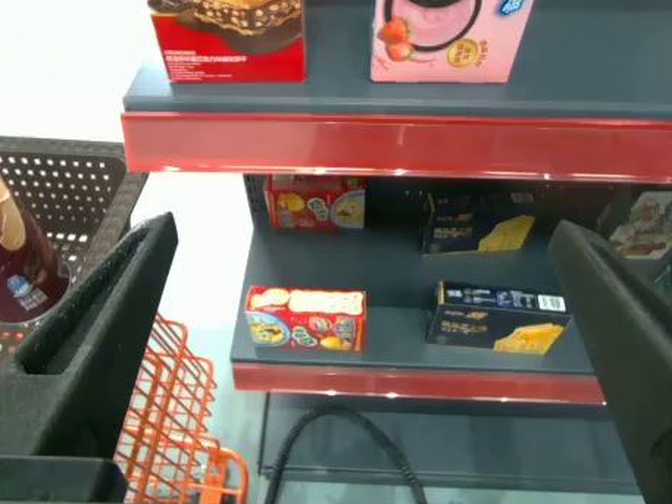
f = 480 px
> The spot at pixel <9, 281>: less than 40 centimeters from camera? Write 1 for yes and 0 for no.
1
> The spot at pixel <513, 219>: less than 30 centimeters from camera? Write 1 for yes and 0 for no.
0
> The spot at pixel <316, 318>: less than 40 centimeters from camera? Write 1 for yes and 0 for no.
0
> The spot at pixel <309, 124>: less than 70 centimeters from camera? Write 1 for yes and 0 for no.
1
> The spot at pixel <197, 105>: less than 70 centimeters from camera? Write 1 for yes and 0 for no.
1
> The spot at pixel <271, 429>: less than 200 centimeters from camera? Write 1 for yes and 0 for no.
1
